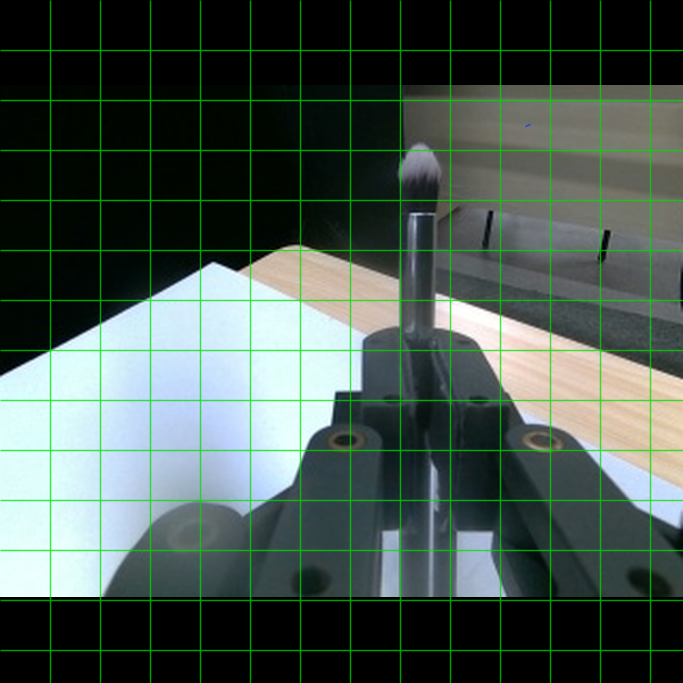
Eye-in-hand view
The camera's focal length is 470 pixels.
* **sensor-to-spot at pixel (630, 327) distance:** 1.275 m
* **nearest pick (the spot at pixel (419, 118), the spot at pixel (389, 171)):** The spot at pixel (389, 171)
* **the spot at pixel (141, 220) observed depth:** 0.896 m
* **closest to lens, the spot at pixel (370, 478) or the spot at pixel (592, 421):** The spot at pixel (370, 478)
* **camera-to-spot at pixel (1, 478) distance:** 0.316 m
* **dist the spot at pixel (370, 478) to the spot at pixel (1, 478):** 0.348 m
